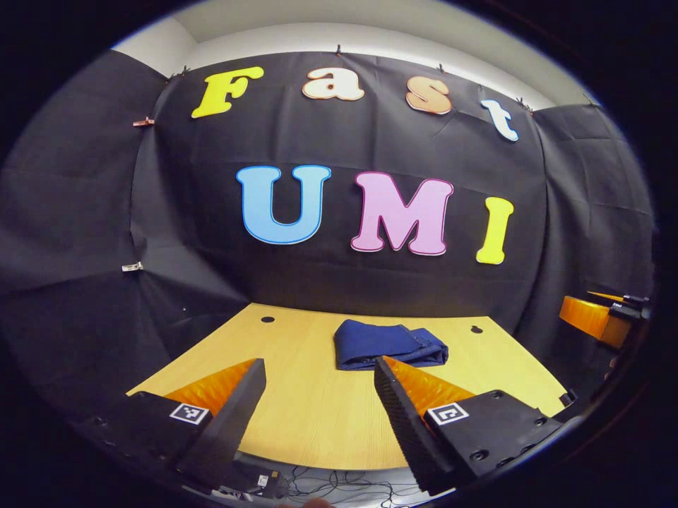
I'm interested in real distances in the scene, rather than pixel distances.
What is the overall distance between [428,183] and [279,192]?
0.537 meters

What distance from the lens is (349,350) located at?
0.611m

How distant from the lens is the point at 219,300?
2.810ft

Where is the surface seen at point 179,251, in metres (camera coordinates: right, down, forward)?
(-0.649, -0.015, 0.760)

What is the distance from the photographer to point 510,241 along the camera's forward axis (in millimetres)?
785

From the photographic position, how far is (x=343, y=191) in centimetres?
75.2

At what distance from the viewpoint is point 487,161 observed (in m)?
0.714

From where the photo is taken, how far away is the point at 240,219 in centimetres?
77.4

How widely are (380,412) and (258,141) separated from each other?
3.351 ft

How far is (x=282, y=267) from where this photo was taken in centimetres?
83.3

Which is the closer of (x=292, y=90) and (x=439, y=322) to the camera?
(x=292, y=90)

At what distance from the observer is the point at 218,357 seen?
0.531 metres

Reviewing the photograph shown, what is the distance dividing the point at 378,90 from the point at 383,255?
2.443 ft

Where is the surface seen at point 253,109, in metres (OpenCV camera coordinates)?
(-0.316, -0.646, 0.659)

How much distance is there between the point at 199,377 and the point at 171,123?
114.8 centimetres

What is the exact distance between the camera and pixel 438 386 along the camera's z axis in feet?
0.322

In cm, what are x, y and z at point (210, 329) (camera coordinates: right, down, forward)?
(-55.0, 37.2, 81.5)

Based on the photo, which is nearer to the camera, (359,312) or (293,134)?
(293,134)

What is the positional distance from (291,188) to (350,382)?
72.1 centimetres

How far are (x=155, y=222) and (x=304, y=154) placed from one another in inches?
26.31
